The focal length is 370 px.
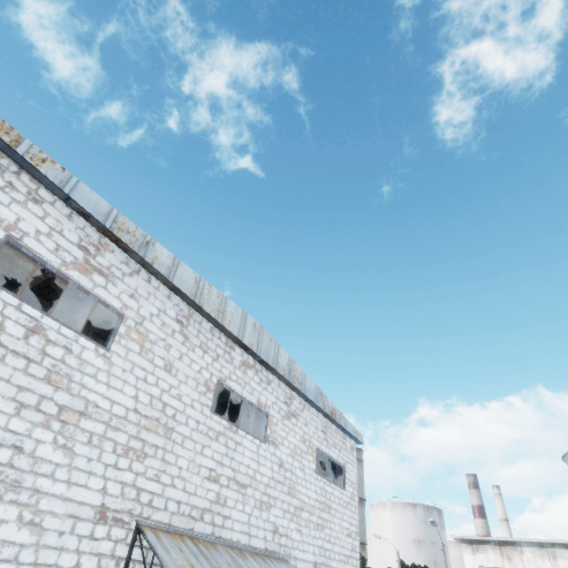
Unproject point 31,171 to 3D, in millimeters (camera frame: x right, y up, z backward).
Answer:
(-5324, 2338, -7762)

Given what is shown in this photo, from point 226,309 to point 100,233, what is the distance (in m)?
4.43

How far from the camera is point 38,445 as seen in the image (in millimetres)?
6244

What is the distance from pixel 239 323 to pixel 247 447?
3972 millimetres

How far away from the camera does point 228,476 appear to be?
395 inches

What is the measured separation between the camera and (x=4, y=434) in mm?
5856

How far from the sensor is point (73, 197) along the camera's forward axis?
324 inches

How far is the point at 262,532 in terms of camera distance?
10470 mm

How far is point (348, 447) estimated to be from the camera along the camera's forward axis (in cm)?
1747

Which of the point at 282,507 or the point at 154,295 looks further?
the point at 282,507

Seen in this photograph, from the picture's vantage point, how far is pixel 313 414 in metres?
15.5

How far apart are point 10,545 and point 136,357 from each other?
411cm

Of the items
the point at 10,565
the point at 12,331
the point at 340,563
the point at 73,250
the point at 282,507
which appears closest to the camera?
the point at 10,565

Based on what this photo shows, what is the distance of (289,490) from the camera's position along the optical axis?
485 inches

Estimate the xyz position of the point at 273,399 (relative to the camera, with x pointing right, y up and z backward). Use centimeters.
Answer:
(-39, -427, -1317)

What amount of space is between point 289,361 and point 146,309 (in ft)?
22.1

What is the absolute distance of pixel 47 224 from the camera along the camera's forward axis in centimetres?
782

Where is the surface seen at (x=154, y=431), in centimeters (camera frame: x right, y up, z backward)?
(-309, -356, -842)

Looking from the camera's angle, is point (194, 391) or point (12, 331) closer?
point (12, 331)

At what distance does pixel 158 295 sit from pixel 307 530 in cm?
980

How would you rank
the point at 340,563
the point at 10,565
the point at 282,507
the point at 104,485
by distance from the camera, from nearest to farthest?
1. the point at 10,565
2. the point at 104,485
3. the point at 282,507
4. the point at 340,563

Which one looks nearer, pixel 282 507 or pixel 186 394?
pixel 186 394

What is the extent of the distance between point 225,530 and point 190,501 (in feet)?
5.08
